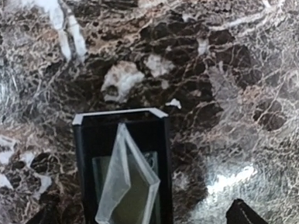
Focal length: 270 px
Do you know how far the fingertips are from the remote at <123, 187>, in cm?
2.0
